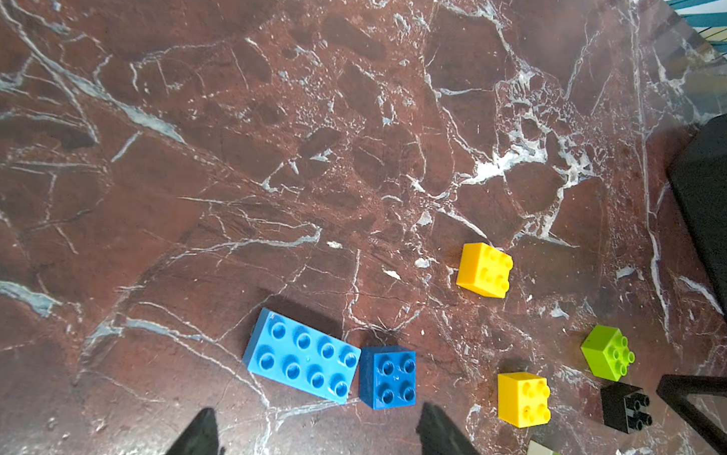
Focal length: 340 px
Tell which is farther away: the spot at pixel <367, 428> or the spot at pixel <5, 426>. spot at pixel <367, 428>
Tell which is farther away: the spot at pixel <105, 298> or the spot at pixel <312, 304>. spot at pixel <312, 304>
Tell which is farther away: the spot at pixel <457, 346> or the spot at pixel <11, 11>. spot at pixel <457, 346>
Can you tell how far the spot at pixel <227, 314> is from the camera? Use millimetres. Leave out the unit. 189
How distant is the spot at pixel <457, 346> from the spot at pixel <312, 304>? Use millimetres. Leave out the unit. 125
